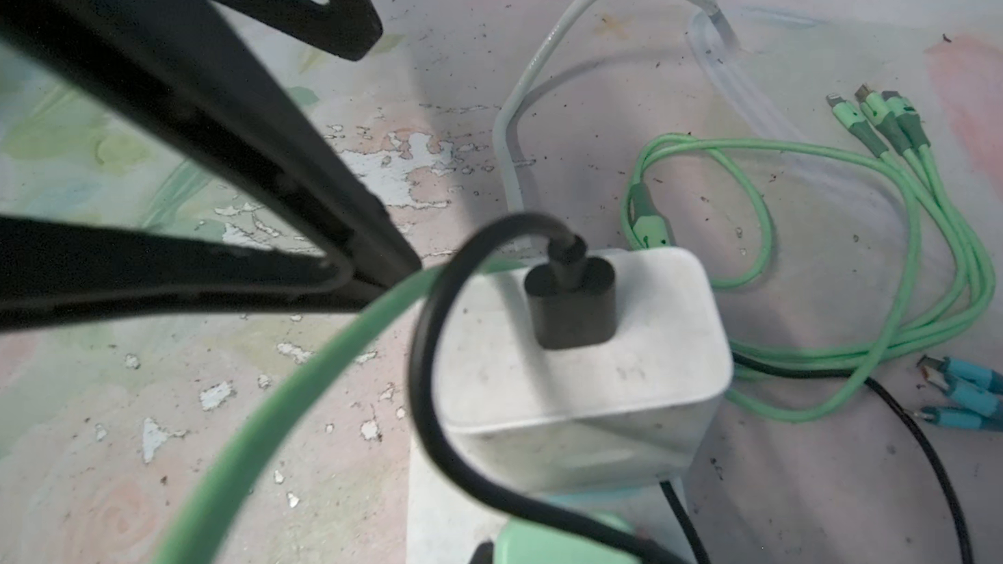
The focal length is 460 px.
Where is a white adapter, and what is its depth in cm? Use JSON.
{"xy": [588, 417], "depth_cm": 8.3}
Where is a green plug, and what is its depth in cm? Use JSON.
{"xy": [848, 116], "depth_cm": 22.6}
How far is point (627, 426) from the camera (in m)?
0.09
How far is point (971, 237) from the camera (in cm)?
19.4
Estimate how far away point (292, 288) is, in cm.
7.4
